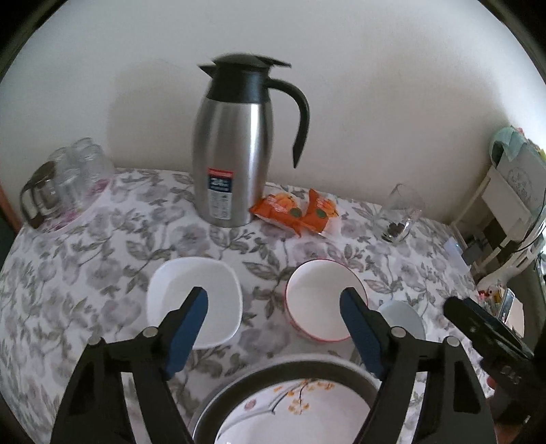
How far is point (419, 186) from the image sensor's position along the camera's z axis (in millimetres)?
487

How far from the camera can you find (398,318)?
267 millimetres

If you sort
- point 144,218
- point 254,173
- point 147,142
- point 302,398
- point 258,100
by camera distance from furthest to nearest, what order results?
point 147,142 → point 144,218 → point 254,173 → point 258,100 → point 302,398

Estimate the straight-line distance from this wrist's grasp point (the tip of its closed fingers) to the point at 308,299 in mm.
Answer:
188

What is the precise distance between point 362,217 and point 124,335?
512mm

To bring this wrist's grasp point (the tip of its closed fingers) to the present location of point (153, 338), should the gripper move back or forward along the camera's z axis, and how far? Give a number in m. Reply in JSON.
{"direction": "back", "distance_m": 0.063}

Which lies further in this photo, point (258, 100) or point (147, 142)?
point (147, 142)

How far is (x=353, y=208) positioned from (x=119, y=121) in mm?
607

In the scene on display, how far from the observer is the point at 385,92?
0.317 metres

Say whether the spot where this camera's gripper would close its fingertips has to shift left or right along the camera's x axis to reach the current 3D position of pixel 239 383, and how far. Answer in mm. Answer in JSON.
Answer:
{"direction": "left", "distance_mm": 31}

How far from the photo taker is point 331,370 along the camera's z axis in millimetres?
188

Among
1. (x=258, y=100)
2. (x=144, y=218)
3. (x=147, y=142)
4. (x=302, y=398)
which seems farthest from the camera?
(x=147, y=142)

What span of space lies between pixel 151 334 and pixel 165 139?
46.4 centimetres

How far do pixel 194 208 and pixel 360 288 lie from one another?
31.9cm

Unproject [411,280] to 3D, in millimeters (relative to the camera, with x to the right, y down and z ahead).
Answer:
(290, 94, 360)

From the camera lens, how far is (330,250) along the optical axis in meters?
0.369

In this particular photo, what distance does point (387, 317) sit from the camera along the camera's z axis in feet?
0.887

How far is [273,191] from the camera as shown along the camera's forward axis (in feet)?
1.449

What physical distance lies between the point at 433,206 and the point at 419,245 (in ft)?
0.725

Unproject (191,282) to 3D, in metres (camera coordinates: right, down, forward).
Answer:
(-0.109, 0.064, 0.263)

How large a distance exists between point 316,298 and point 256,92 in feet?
0.993

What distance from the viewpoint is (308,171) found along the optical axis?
18.68 inches

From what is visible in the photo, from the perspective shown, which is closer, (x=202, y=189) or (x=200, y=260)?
(x=200, y=260)

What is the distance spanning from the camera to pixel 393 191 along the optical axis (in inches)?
14.46

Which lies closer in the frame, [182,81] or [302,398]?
[302,398]

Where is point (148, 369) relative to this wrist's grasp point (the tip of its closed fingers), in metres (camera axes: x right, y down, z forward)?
(-0.043, 0.012, -0.078)

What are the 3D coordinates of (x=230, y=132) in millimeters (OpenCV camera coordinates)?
(-55, -135, 249)
